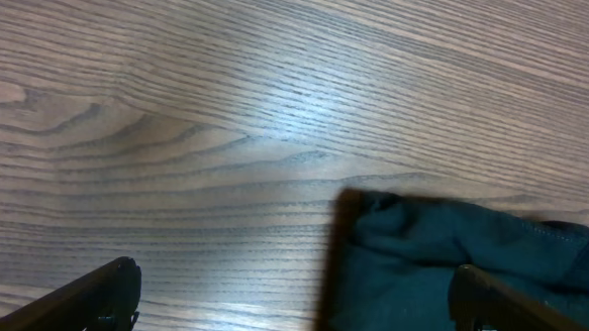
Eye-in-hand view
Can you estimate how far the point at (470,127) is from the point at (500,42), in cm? Somewhere around 6.7 centimetres.
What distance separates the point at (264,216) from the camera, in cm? Estimated at 22.9 centimetres.
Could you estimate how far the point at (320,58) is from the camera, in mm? Looks like 220 millimetres.
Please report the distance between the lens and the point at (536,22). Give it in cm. 24.5 centimetres or so.
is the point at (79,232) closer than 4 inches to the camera no
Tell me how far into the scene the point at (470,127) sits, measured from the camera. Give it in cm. Maybe 24.8 centimetres.
